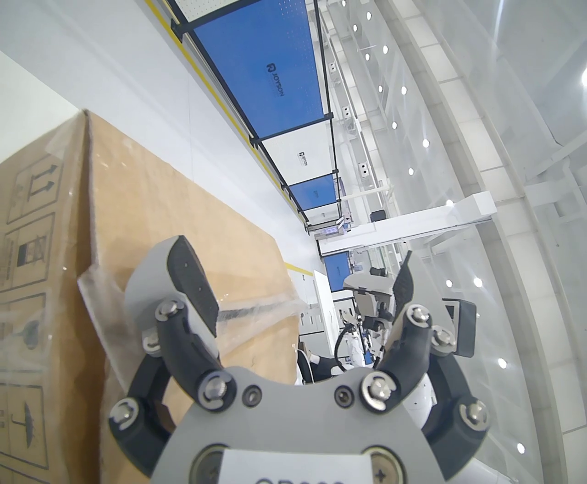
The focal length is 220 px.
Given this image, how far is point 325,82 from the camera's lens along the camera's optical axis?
8.000 feet

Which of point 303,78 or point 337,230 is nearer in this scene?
point 303,78

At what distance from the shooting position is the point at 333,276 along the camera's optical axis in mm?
7977

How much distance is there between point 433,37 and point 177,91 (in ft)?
27.067

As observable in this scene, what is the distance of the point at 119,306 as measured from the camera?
0.304 ft

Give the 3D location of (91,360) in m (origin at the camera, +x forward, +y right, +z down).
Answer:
(0.089, -0.091, 0.052)

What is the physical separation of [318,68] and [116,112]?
6.769ft

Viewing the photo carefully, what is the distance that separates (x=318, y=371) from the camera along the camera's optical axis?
79.81 inches

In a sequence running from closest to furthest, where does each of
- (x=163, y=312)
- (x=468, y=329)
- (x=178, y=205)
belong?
(x=163, y=312) → (x=178, y=205) → (x=468, y=329)

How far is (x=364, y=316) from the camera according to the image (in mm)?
286

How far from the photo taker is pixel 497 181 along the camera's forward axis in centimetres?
522.6

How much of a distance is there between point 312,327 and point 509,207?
5.766m

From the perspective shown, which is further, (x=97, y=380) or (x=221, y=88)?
(x=221, y=88)

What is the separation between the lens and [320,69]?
2306 mm

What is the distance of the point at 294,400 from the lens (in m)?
0.064

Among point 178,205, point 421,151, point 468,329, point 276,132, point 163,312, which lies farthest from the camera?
point 421,151

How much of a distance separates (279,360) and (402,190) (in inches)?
351.47

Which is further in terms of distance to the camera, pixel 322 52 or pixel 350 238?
pixel 350 238

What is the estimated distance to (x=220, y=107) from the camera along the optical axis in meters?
2.328

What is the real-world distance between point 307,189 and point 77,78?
4121 mm

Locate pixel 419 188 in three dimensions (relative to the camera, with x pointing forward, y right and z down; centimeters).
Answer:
(797.4, 440.8, -199.2)

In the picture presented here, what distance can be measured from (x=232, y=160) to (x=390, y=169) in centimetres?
739.1

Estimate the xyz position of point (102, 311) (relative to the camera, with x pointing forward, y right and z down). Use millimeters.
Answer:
(92, -87, 31)
